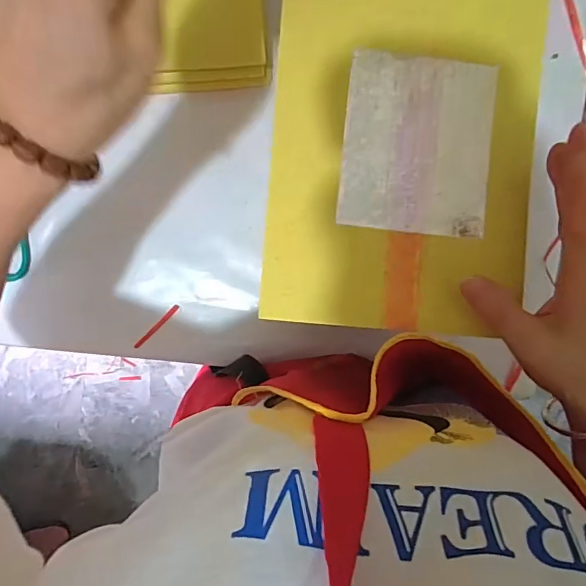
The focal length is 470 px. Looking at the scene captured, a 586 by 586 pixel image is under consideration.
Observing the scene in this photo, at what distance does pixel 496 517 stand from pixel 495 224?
0.17 metres

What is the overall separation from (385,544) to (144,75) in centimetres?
20.0

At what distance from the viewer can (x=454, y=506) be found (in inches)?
7.52

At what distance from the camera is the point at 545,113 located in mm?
493

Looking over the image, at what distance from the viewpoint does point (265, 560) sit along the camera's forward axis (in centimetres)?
16.5

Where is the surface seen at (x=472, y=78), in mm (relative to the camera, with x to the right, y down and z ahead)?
(109, -129, 280)

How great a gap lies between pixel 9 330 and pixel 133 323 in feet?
0.36

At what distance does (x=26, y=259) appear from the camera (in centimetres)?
44.2

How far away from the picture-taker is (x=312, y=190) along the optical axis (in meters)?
0.28

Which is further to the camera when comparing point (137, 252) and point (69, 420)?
point (69, 420)

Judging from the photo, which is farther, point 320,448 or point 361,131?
point 361,131

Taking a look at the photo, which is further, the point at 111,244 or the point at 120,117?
the point at 111,244

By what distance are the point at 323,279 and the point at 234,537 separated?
14.6 cm

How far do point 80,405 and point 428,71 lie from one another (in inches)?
52.66

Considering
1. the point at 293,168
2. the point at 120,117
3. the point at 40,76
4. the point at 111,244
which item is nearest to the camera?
the point at 40,76

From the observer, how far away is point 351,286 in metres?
0.27

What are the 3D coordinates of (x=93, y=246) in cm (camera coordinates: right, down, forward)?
(-18.5, -4.3, 44.1)

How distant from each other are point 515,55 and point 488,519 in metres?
0.26

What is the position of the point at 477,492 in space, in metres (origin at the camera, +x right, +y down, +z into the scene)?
(0.078, 0.084, 0.194)

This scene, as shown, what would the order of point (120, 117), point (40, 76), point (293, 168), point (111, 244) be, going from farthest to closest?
point (111, 244), point (293, 168), point (120, 117), point (40, 76)

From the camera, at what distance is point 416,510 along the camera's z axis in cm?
18.8

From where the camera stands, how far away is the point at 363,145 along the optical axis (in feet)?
0.92

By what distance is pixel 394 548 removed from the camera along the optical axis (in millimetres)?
177
